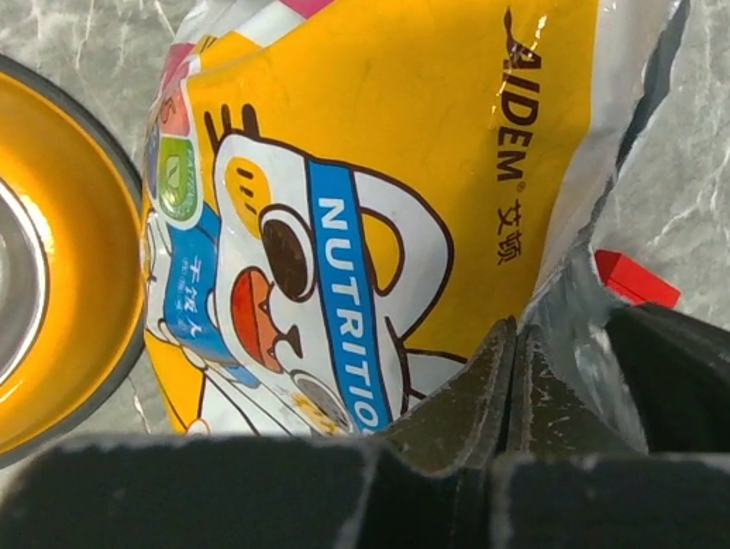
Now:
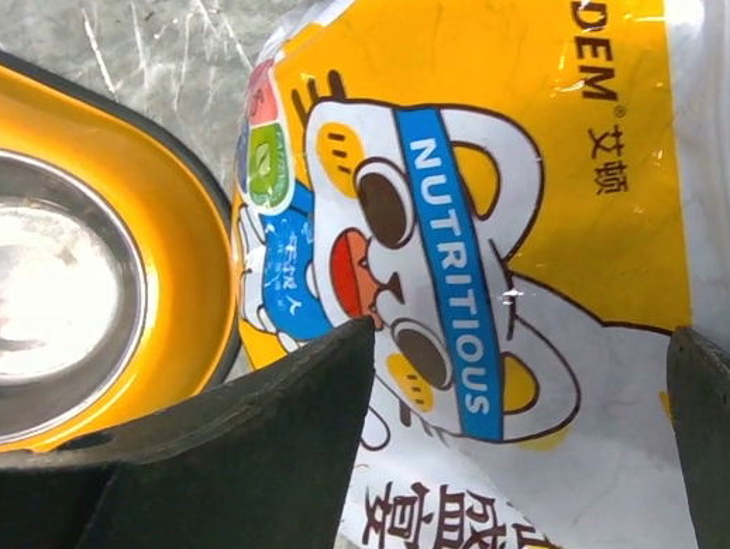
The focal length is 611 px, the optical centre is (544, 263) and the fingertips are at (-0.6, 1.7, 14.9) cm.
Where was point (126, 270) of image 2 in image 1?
[14, 244]
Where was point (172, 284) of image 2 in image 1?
[75, 267]
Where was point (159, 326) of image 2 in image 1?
[61, 315]
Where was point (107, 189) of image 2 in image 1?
out of view
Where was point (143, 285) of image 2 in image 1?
[40, 265]
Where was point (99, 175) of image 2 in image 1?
out of view
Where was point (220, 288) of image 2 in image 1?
[129, 275]
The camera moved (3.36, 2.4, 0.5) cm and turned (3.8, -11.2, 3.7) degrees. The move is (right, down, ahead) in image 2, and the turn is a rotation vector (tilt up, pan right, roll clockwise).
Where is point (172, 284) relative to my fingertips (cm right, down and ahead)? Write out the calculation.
Match in image 1: (75, 267)
Lens distortion: small
Without the rotation = (75, 267) rotated by (-3.8, 11.2, -3.7) degrees = (243, 328)
Disparity in x = 243 - 172 = 71 px
Pixels from centre = 243 - 544 = -301 px
Depth = (focal length * move right - pixels from centre * move ahead) / disparity = (611 * 3.36 - (-301) * 0.5) / 71 = (2052.96 - (-150.5)) / 71 = 2203.46 / 71 = 31.0 cm
Right of the camera: about -19.1 cm
Down from the camera: about 1.1 cm
Offset = (right, down, depth) - fingertips = (-19.1, 1.1, 31.0) - (-0.6, 1.7, 14.9) = (-18.5, -0.6, 16.1) cm
Between the fingers? no
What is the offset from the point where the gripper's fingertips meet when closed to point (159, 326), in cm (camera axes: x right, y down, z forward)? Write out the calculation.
Match in image 1: (61, 315)
Lens distortion: small
Without the rotation = (61, 315) rotated by (-3.8, 11.2, -3.7) degrees = (233, 372)
Disparity in x = 233 - 159 = 74 px
Pixels from centre = 233 - 544 = -311 px
Depth = (focal length * move right - pixels from centre * move ahead) / disparity = (611 * 3.36 - (-311) * 0.5) / 74 = (2052.96 - (-155.5)) / 74 = 2208.46 / 74 = 29.8 cm
Right of the camera: about -19.0 cm
Down from the camera: about 3.1 cm
Offset = (right, down, depth) - fingertips = (-19.0, 3.1, 29.8) - (-0.6, 1.7, 14.9) = (-18.4, 1.4, 14.9) cm
Between the fingers? no
